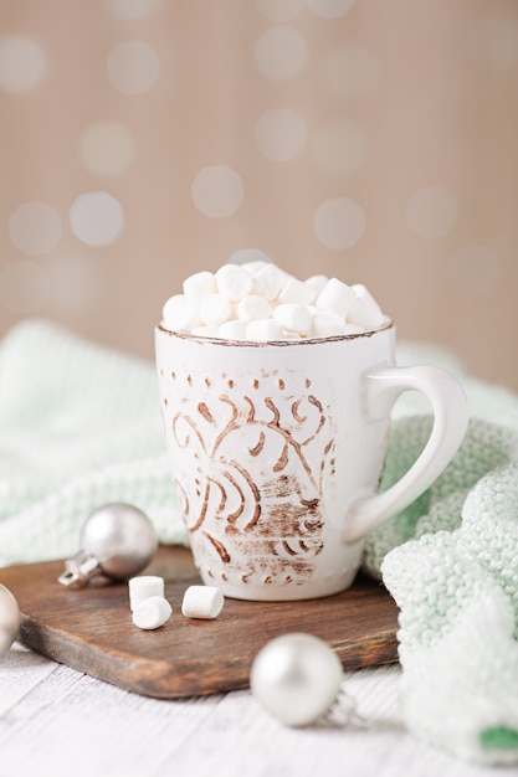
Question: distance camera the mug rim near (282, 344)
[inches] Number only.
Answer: 24.9

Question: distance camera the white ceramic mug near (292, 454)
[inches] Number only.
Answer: 25.5

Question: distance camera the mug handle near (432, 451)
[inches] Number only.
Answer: 25.4

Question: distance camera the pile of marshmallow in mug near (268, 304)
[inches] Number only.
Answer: 25.8

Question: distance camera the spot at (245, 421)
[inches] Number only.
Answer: 25.4

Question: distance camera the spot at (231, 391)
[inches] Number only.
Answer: 25.3

